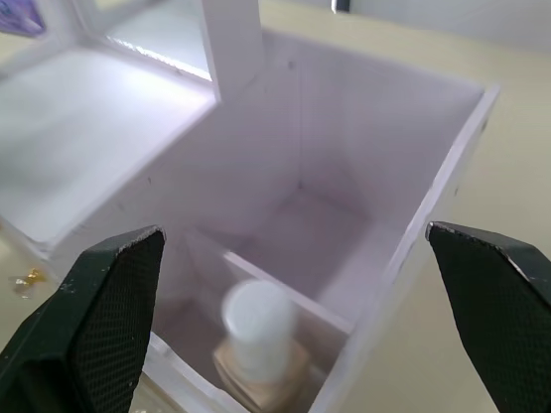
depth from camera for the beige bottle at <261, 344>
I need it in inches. about 5.6 inches
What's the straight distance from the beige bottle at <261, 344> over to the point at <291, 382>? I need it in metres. about 0.039 metres
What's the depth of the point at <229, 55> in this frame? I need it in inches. about 7.8 inches
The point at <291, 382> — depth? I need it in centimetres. about 16.7 centimetres
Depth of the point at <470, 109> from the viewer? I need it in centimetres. about 20.3 centimetres
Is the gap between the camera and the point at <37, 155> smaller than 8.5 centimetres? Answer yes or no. no
